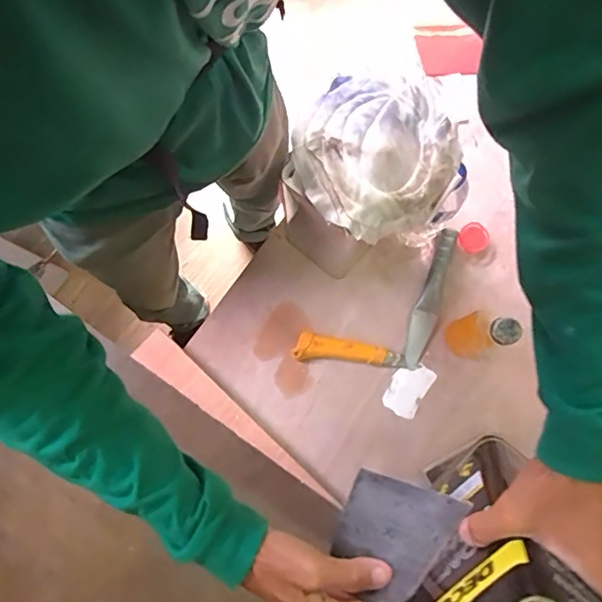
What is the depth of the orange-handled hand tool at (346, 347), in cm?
71.8
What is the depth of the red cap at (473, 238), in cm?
73.6
